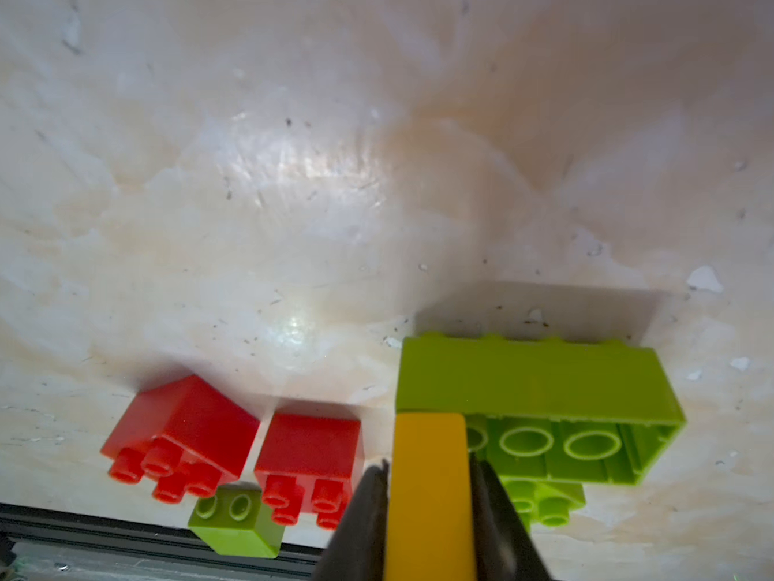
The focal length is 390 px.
- In the wrist-mounted camera's frame, is an up or a down shift needed to point at the long lime-green brick at pixel (533, 381)?
- Up
- Compute the distance from the fingertips to the yellow brick at pixel (428, 537).
- 0.027 meters
- Along the approach direction, how far must the gripper still advance to reach the long lime-green brick at pixel (533, 381)?
- 0.008 meters
